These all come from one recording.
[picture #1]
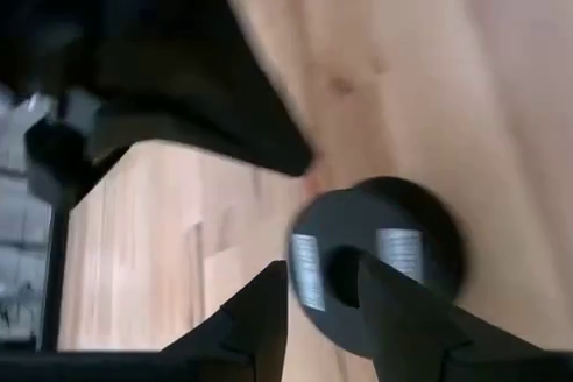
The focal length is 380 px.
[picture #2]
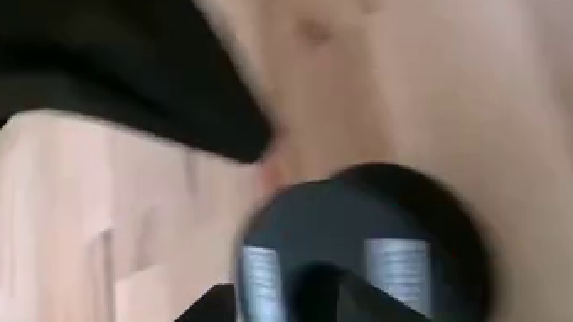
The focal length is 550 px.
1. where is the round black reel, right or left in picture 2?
Right
